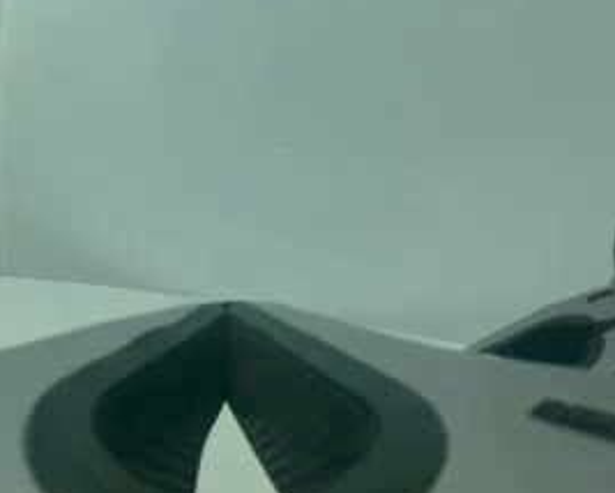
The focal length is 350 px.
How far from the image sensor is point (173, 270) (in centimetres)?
51.7

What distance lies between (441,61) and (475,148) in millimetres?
108

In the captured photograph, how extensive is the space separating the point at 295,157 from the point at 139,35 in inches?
11.70

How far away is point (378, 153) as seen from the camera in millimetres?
409

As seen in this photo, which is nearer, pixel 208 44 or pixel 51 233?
pixel 208 44

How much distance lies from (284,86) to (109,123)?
0.288m

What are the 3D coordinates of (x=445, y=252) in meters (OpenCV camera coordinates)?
(0.168, 0.011, 0.438)

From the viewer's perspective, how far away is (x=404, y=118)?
0.391 m

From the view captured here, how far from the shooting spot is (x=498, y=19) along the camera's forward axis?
1.101ft

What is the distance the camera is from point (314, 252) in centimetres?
46.5

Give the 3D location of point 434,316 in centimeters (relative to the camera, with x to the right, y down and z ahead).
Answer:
(16.1, 9.3, 46.8)

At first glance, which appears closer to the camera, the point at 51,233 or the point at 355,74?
the point at 355,74

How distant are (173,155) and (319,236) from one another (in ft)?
0.755

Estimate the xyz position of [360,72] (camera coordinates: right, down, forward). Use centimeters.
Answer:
(7.0, -19.8, 37.9)

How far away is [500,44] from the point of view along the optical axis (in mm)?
346

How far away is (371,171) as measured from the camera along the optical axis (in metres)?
0.419

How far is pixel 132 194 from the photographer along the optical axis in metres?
0.487

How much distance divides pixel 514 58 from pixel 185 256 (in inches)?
19.85

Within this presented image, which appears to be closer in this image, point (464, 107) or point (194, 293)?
point (464, 107)

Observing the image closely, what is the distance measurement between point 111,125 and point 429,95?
454mm

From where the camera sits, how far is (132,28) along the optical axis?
39.4 centimetres
